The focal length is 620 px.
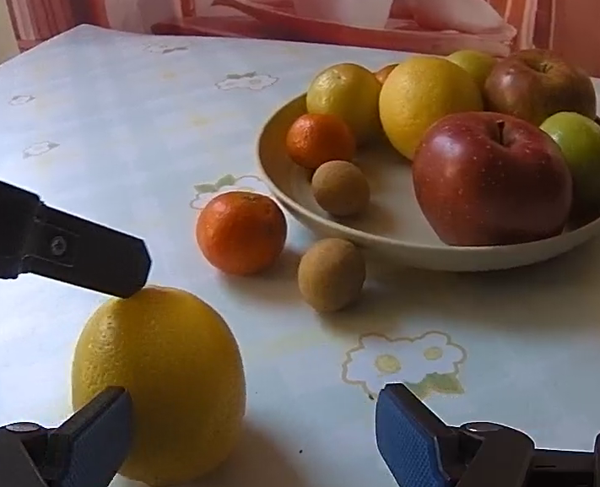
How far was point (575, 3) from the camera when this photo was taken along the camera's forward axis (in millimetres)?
530

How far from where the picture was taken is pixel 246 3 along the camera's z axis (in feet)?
2.229

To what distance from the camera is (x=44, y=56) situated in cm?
58.6

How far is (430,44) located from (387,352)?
45.1 centimetres

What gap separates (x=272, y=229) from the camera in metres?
0.269

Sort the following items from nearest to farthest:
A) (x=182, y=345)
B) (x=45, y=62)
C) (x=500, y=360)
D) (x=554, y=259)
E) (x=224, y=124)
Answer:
(x=182, y=345)
(x=500, y=360)
(x=554, y=259)
(x=224, y=124)
(x=45, y=62)

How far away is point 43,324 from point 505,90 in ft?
0.822

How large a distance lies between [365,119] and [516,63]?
0.289 feet

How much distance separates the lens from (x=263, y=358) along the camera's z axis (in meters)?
0.238

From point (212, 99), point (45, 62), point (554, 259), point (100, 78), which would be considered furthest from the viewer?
point (45, 62)

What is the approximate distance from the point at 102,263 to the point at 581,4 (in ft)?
1.787

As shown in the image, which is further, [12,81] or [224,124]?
[12,81]

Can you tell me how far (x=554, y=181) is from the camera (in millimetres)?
234

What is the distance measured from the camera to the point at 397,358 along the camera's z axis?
234 millimetres

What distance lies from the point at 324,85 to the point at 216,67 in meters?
0.189

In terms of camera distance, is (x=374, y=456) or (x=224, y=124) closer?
(x=374, y=456)

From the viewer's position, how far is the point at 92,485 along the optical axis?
9.9 centimetres

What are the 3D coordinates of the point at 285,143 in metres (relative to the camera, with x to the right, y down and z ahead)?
(-0.008, -0.054, 0.341)

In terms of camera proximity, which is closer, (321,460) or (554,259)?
(321,460)

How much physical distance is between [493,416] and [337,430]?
5.5cm

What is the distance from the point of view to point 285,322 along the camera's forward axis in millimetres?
254

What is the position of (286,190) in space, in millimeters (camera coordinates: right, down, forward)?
(-6, -25, 303)

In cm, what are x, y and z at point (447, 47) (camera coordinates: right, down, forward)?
(15.0, -19.5, 60.1)
